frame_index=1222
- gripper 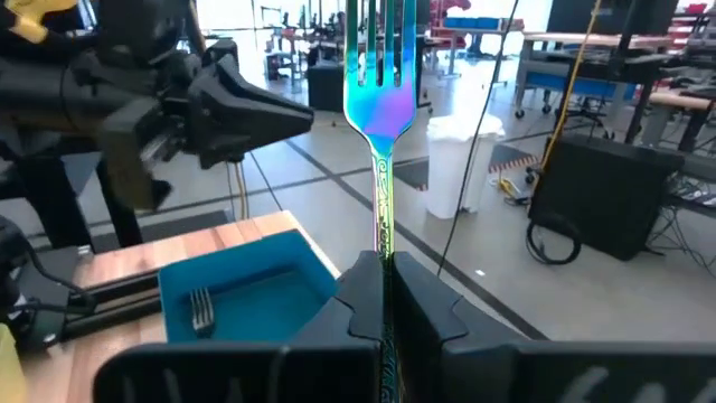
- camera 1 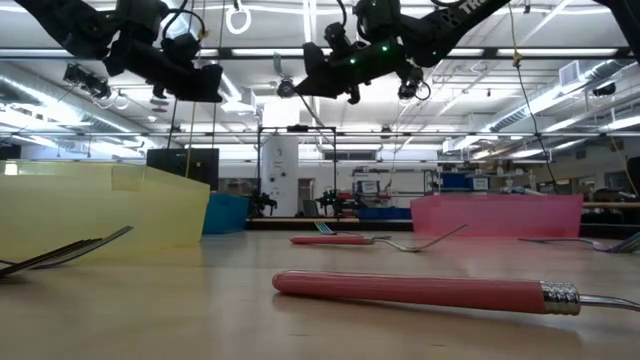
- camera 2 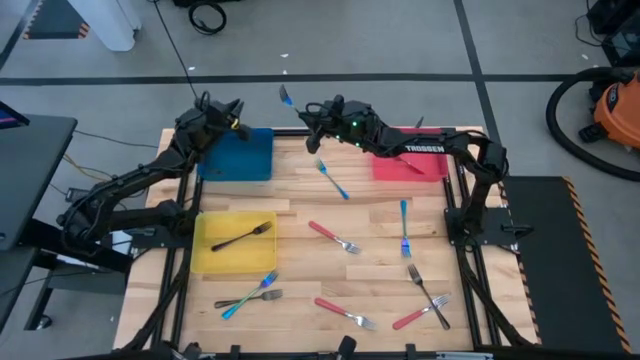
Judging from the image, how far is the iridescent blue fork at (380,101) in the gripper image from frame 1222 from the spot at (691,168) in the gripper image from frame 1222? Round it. That's roughly 2.5 metres.
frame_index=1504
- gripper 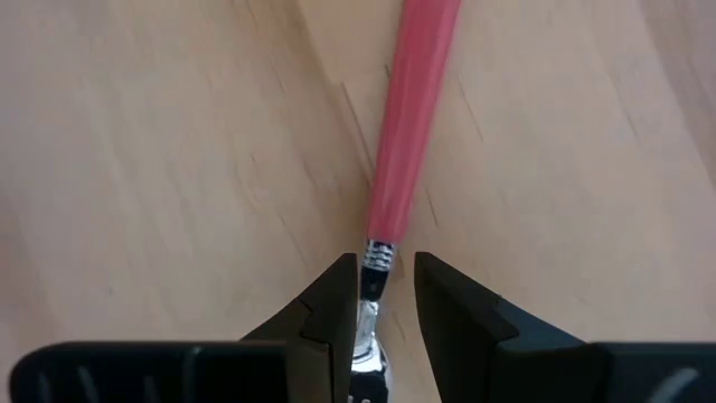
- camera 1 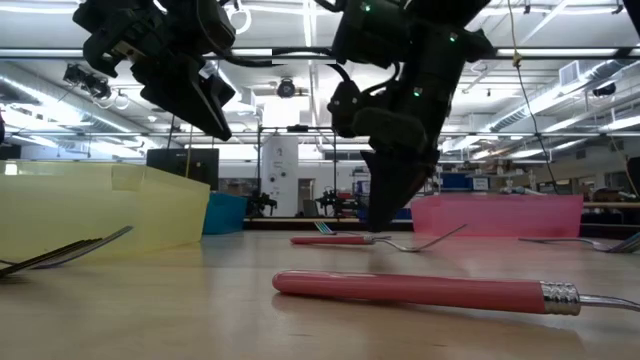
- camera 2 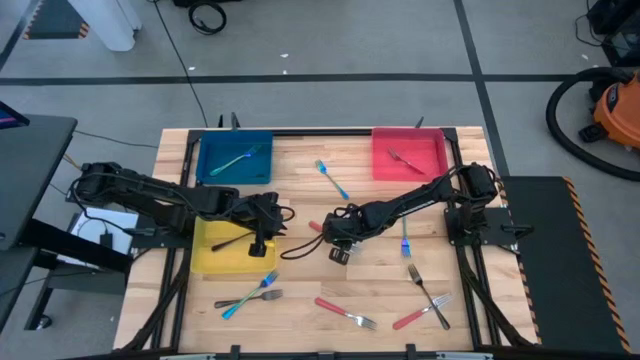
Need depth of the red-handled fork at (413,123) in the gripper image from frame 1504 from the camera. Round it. 0.1 metres, roughly.
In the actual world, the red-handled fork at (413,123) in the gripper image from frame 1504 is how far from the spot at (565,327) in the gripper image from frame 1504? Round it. Roughly 0.1 metres in a straight line.
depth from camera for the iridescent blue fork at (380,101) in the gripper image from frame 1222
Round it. Looks like 0.1 metres.
